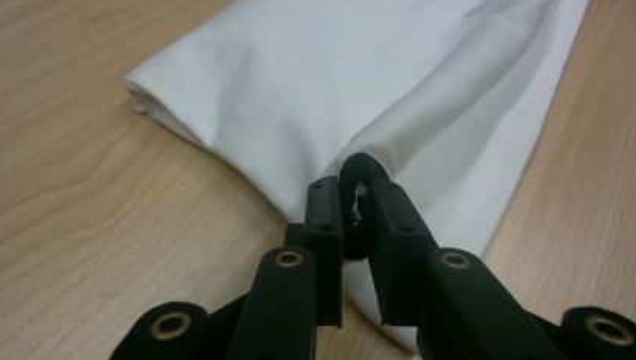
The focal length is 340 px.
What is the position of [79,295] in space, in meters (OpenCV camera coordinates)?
(-0.086, 0.042, 0.120)

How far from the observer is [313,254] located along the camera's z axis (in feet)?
0.24

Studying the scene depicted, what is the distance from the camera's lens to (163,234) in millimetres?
135

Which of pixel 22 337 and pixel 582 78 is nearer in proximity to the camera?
pixel 22 337

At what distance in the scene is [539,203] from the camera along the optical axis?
14.9 cm

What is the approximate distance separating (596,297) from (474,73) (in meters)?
0.11

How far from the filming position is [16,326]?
0.11 meters

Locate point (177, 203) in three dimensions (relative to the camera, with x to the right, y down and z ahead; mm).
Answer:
(-60, 10, 143)

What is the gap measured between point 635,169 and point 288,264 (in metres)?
0.19

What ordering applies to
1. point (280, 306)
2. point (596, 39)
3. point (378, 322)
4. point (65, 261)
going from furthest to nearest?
point (596, 39) → point (65, 261) → point (378, 322) → point (280, 306)

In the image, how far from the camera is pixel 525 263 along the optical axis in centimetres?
13.4

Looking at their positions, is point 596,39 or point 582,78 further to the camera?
point 596,39

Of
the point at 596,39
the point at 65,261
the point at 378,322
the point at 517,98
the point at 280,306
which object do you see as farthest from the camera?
the point at 596,39

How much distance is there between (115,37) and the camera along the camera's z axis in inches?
8.08

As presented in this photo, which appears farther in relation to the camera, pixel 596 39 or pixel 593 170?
pixel 596 39

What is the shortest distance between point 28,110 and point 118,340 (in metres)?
0.13

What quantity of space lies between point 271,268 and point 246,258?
0.07m

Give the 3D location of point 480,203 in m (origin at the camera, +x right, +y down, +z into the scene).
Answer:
(0.070, 0.010, 0.144)

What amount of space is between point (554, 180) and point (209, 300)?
0.16m

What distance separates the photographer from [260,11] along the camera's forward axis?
0.608ft

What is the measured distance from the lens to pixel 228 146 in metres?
0.14

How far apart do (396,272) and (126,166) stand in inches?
5.28

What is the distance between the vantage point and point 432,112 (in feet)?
0.48
